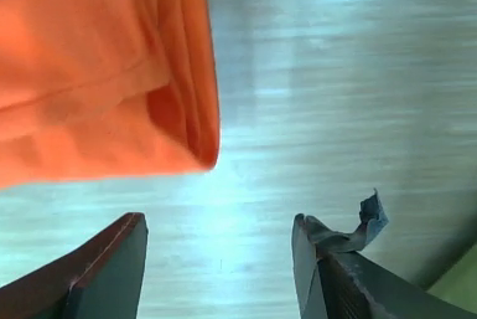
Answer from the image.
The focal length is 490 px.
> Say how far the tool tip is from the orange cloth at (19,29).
Distance from the fingertips to the orange cloth: 3.2 in.
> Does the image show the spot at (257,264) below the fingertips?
Yes.
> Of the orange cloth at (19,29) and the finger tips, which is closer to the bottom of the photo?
The finger tips are closer to the bottom edge than the orange cloth at (19,29).
